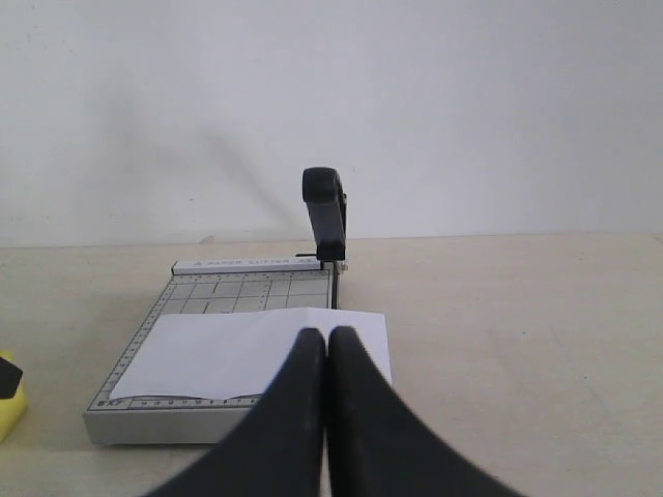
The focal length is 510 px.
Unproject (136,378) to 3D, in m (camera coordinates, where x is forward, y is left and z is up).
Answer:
(0.406, 0.149, -0.125)

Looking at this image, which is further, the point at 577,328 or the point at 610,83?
the point at 610,83

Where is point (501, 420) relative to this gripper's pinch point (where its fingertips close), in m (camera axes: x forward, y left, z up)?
(0.274, -0.134, -0.119)

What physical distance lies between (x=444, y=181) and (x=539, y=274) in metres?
0.16

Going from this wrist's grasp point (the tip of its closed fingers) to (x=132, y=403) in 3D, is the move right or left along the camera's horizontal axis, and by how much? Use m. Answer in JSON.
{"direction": "left", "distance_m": 0.144}

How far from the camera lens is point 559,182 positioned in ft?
2.12

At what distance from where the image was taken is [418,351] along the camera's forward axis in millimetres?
474

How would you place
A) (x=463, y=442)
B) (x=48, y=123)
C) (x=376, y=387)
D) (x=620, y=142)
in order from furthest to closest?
(x=48, y=123) → (x=620, y=142) → (x=463, y=442) → (x=376, y=387)

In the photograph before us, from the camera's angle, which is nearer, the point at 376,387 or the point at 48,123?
the point at 376,387

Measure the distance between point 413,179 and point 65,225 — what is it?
49.0 cm

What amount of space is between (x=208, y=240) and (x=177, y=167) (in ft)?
0.37

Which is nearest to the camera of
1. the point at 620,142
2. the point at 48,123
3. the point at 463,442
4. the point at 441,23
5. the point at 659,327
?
the point at 463,442

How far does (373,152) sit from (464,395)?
0.33 m

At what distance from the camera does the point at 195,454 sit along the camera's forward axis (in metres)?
0.38

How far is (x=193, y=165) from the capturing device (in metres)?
0.68

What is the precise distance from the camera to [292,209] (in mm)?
693

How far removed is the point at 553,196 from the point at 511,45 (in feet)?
0.66

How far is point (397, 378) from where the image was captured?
44.2 centimetres

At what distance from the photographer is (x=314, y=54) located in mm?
602

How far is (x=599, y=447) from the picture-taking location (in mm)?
367

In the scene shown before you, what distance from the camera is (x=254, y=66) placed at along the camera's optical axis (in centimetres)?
61.4

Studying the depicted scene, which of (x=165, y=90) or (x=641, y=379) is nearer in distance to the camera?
(x=641, y=379)

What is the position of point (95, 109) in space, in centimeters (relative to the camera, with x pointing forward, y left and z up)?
(65.3, 29.2, 14.0)

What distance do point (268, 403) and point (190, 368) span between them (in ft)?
1.16

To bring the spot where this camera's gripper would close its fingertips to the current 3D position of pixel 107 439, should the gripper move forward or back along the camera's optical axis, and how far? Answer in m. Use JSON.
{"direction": "forward", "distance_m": 0.265}

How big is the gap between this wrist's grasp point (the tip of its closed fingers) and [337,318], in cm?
34.9

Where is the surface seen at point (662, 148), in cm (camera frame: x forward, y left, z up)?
(61.9, -40.2, 8.5)
